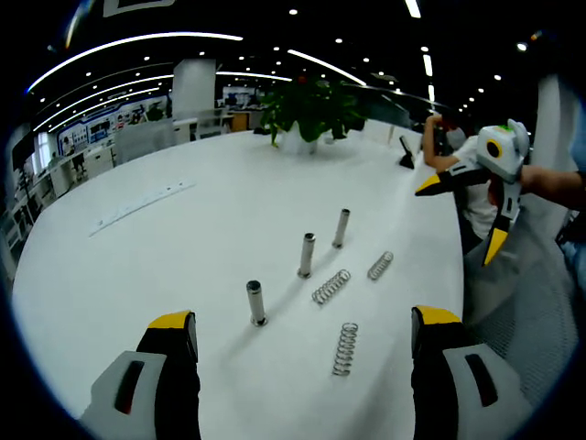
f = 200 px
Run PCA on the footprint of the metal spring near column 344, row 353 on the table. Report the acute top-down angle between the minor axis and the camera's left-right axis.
16°.
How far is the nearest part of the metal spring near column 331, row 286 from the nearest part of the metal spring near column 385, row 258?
24 mm.
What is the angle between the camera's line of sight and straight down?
56°.
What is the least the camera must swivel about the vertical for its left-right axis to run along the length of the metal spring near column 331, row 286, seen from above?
42°.
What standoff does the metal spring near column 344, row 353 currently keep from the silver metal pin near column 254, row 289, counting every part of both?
71 mm.
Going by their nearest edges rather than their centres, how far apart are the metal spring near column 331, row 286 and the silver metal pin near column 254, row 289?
55 mm.
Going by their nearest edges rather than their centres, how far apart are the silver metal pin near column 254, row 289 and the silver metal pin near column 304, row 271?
69 mm.
